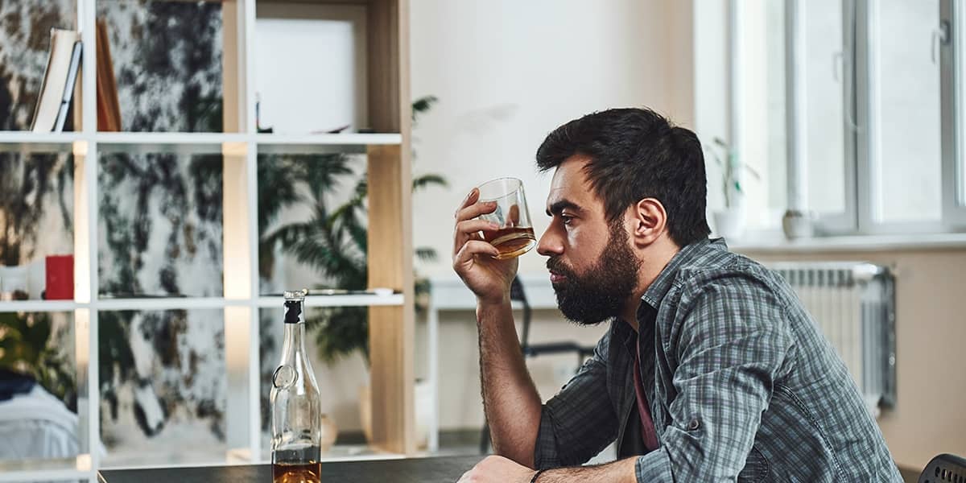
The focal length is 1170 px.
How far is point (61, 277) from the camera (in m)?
3.035
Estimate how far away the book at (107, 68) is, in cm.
306.2
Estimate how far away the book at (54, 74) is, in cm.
295.3
